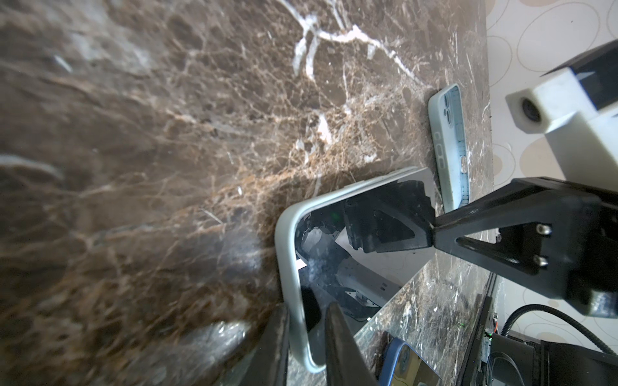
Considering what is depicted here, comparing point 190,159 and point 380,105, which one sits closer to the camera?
point 190,159

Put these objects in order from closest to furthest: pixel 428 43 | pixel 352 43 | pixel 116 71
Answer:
pixel 116 71 → pixel 352 43 → pixel 428 43

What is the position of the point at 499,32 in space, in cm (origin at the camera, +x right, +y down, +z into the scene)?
(41.5, -32.1, 46.3)

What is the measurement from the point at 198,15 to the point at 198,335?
10.4cm

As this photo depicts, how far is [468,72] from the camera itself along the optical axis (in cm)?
32.9

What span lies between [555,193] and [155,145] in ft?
0.72

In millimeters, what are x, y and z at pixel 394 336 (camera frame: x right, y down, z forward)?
(70, 107, 172)

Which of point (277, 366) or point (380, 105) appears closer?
point (277, 366)

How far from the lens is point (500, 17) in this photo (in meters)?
0.46

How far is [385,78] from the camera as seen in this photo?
0.530 feet

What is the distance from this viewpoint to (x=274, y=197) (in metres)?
0.10

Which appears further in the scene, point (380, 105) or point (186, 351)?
point (380, 105)

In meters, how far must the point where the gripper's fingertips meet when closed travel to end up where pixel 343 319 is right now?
0.02

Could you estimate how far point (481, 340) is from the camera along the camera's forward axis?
34.7 cm

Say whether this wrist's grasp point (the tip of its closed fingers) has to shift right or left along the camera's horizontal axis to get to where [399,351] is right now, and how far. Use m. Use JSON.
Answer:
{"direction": "right", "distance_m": 0.067}

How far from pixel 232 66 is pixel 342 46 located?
76 mm

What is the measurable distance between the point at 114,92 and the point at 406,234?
0.542 ft

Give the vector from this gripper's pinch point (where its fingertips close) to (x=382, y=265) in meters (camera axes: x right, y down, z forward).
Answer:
(0.048, -0.009, 0.040)

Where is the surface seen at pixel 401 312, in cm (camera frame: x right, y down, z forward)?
(7.9, 9.3, 17.9)

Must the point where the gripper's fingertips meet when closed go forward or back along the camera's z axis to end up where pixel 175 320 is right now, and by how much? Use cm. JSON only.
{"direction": "back", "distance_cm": 2.3}

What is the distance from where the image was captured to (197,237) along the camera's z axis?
0.246 ft

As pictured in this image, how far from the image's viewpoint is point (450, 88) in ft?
0.75

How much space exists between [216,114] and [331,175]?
6.5 cm

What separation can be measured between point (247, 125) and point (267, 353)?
7.5 cm

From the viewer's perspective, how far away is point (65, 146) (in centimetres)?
5.5

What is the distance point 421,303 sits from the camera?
0.684ft

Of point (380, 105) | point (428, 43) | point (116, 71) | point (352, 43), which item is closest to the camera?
point (116, 71)
